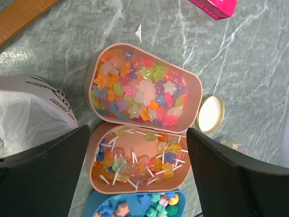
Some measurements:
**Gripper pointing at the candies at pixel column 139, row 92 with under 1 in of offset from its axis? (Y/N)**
N

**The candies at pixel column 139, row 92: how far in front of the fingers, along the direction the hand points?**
10.8 cm

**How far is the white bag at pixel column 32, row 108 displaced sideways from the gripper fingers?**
left by 6.9 cm

